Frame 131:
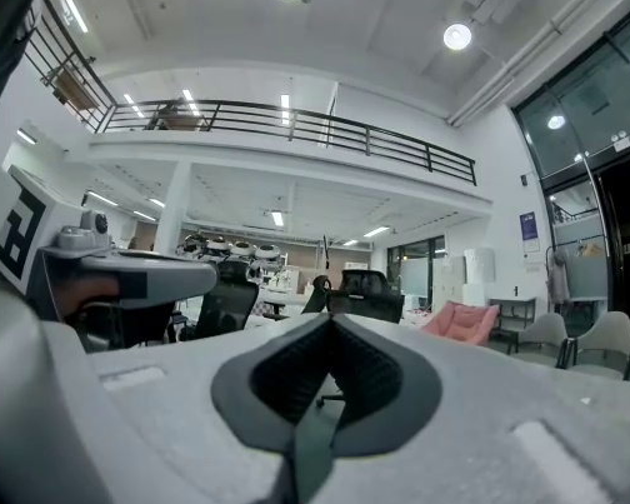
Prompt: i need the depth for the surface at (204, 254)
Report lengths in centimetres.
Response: 250 cm

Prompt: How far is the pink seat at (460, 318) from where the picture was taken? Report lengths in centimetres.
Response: 173 cm

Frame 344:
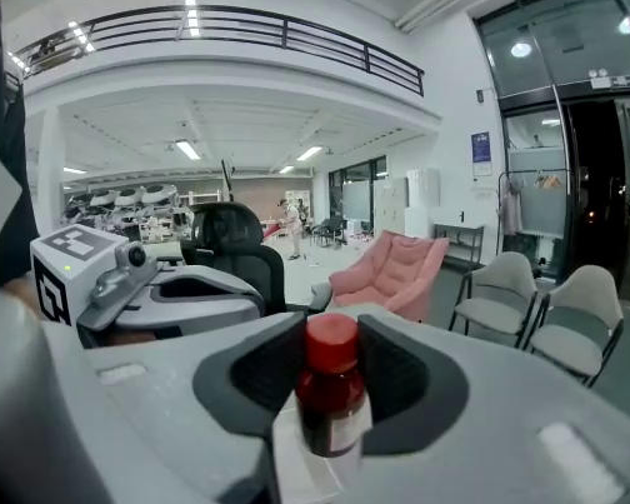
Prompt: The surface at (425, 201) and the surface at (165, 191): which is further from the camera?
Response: the surface at (425, 201)

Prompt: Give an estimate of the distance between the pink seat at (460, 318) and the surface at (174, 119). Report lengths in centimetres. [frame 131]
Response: 547 cm

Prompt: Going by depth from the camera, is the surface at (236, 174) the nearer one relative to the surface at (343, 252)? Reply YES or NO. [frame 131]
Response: YES

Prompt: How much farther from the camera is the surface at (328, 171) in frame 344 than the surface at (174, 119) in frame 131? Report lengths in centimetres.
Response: 303 cm

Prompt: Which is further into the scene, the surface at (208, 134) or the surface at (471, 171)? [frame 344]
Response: the surface at (208, 134)

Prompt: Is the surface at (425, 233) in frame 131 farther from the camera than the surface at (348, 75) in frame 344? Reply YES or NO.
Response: YES

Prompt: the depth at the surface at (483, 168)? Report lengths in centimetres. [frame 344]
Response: 221 cm

